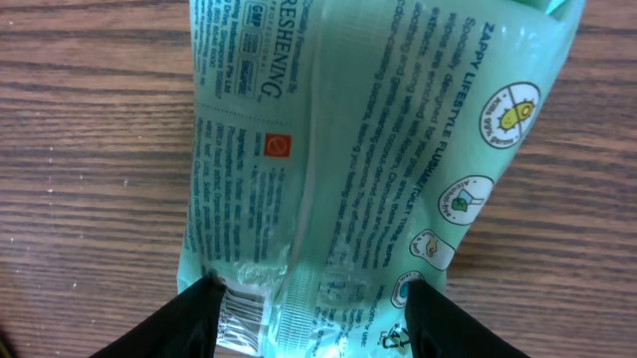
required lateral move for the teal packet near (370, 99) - right
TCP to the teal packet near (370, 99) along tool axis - 0.5 centimeters
